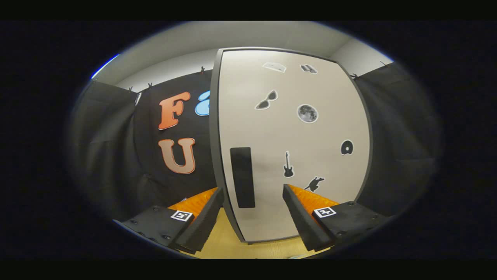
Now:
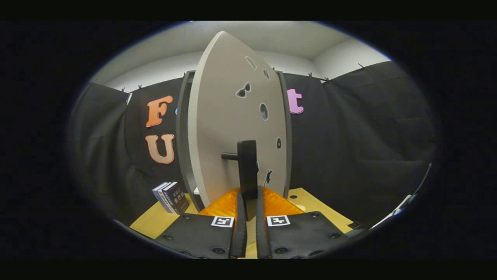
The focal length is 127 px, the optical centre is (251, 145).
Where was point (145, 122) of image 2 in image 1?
[157, 124]
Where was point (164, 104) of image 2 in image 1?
[179, 101]
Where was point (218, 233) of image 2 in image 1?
on the gripper
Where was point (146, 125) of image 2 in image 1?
[159, 127]
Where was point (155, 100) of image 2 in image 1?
[169, 98]
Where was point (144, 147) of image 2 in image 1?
[158, 154]
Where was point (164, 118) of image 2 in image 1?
[181, 118]
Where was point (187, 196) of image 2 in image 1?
hidden
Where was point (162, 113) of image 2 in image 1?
[178, 113]
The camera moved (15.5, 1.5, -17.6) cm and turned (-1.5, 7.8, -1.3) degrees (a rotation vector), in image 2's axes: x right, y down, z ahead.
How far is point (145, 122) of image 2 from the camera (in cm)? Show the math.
In image 1: (157, 124)
Lens distortion: too large to triangulate
Depth by eye ≈ 89.3 cm
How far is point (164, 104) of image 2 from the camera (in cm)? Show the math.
In image 1: (179, 101)
Lens distortion: too large to triangulate
Depth by eye ≈ 93.0 cm
